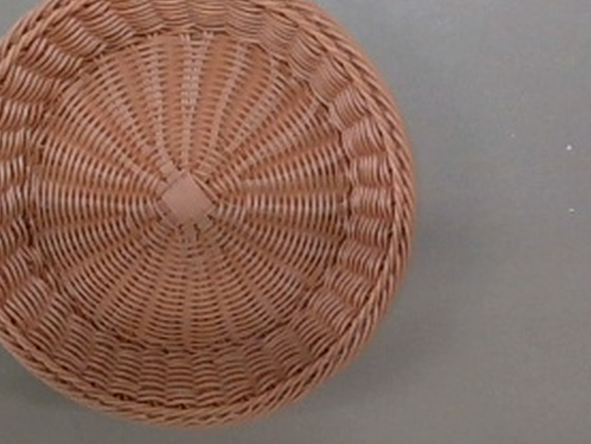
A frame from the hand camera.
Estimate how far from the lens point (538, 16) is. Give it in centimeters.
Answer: approx. 55.3 cm
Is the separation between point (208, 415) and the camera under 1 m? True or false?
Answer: true
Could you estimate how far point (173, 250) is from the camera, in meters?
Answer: approx. 0.562 m
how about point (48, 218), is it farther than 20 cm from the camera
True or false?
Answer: true
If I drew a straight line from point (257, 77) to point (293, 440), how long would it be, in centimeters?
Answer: approx. 26.4 cm
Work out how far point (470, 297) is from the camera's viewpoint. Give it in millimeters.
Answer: approx. 591 mm
